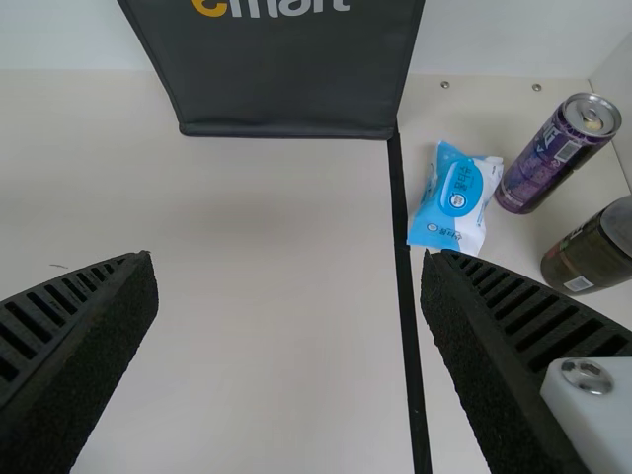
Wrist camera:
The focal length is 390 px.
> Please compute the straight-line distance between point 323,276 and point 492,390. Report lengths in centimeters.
The distance is about 39.0 centimeters.
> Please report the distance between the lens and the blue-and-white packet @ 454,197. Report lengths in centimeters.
Its depth is about 44.5 centimeters.
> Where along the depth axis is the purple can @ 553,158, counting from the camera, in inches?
The camera is 16.1 inches from the purple can @ 553,158.
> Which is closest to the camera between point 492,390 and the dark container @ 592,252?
Looks like point 492,390.
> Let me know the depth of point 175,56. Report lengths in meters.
Point 175,56 sits about 0.437 meters away.
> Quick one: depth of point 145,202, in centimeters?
About 50.0 centimeters.
